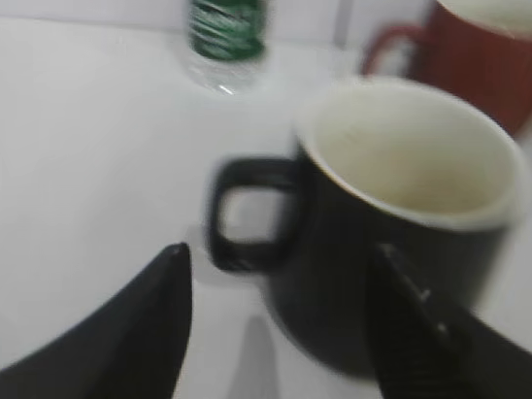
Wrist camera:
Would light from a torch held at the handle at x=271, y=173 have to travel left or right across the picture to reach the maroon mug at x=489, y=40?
right

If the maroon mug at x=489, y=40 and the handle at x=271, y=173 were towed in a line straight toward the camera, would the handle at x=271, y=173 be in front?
yes

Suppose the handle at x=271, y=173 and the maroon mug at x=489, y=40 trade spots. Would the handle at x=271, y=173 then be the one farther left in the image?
no

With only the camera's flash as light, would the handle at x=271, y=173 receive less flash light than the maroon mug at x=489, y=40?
no

